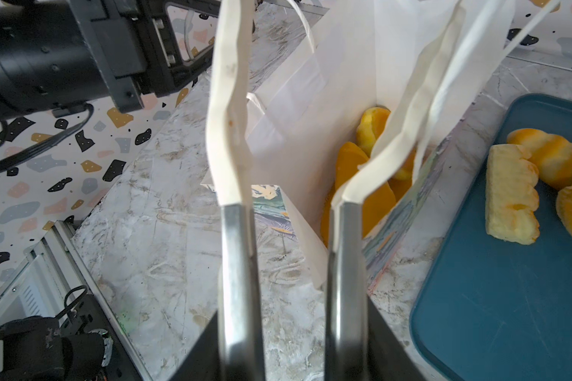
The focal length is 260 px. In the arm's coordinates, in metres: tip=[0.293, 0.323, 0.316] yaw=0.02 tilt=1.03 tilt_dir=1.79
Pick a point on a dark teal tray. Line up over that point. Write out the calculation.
Dark teal tray: pixel (547, 311)
Where the gripper would land: (293, 299)
Offset right in the image: about 0.199 m
Offset up in the image: about -0.004 m
Image right, in the arm's axes = (cos(yaw), sin(yaw)) = (cos(0.02), sin(0.02)) = (1.000, 0.020)
Image up, in the arm's axes = (-sin(yaw), cos(yaw)) = (-0.020, 1.000)
Move = offset right * image right + offset up * image up = 0.199 * (1.000, 0.020) + (-0.004) * (-0.020, 1.000) = (0.199, 0.000) m
New position = tip + move = (0.293, 0.323) + (0.199, 0.000) = (0.492, 0.323) m
Length of the move = sqrt(0.199^2 + 0.000^2) = 0.199 m
Lined up before moving (within 0.02 m)? 0.199 >= 0.02, so no
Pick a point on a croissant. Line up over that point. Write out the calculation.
Croissant: pixel (562, 159)
Where the gripper would land: (293, 299)
Offset right in the image: about 0.260 m
Offset up in the image: about 0.145 m
Image right, in the arm's axes = (cos(yaw), sin(yaw)) = (cos(0.02), sin(0.02)) = (1.000, 0.020)
Image up, in the arm's axes = (-sin(yaw), cos(yaw)) = (-0.020, 1.000)
Move = offset right * image right + offset up * image up = 0.260 * (1.000, 0.020) + 0.145 * (-0.020, 1.000) = (0.257, 0.150) m
New position = tip + move = (0.293, 0.323) + (0.257, 0.150) = (0.550, 0.473) m
Length of the move = sqrt(0.257^2 + 0.150^2) = 0.298 m
Lined up before moving (within 0.02 m)? 0.298 >= 0.02, so no
